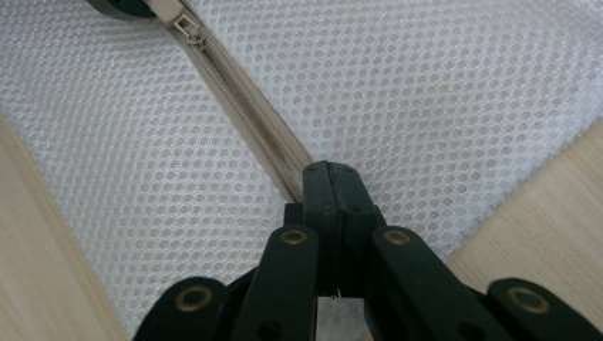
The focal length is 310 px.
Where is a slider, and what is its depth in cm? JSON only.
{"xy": [185, 26], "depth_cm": 12.6}
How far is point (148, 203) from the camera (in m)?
0.118
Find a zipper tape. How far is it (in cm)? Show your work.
Position in the image: (249, 120)
Endpoints: (221, 102), (250, 81)
Span in the image = √((250 − 221)² + (102 − 81)²) = 36 px
Real span ≈ 1.5 cm
Depth = focal length × real span / span in the image = 310 × 1.5 / 36 = 12.9 cm
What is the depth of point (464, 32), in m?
0.117
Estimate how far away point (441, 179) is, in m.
0.108
